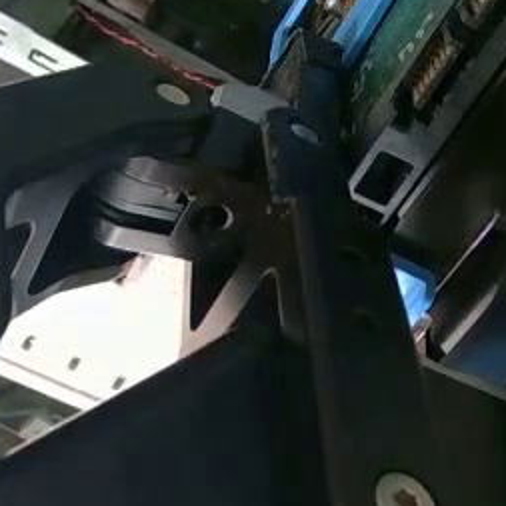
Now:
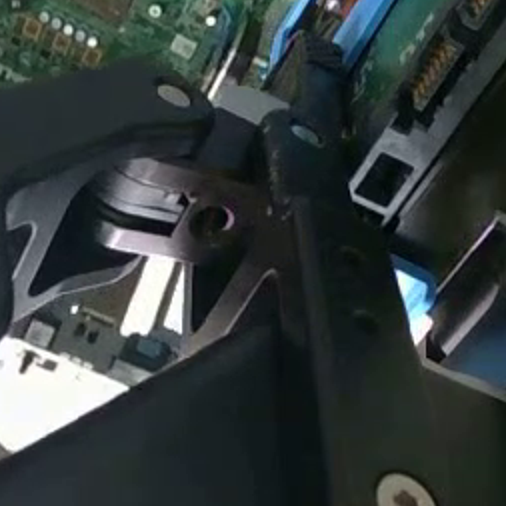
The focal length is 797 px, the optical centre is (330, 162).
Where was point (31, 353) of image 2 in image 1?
hidden
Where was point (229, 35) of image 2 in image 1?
out of view
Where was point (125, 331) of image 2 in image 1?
hidden
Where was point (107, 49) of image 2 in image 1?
out of view
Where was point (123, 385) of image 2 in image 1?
hidden
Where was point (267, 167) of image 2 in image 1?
on the gripper
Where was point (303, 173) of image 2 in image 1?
on the gripper
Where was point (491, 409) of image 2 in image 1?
on the gripper
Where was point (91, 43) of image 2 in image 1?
out of view
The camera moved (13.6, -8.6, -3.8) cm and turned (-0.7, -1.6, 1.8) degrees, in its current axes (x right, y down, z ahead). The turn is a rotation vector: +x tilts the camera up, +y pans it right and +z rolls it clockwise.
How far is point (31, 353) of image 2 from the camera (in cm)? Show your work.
Same point in image 1: hidden, so can't triangulate
Estimated depth ≈ 37.6 cm
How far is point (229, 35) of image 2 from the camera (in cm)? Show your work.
Same point in image 1: out of view, so can't triangulate
Estimated depth ≈ 43.6 cm
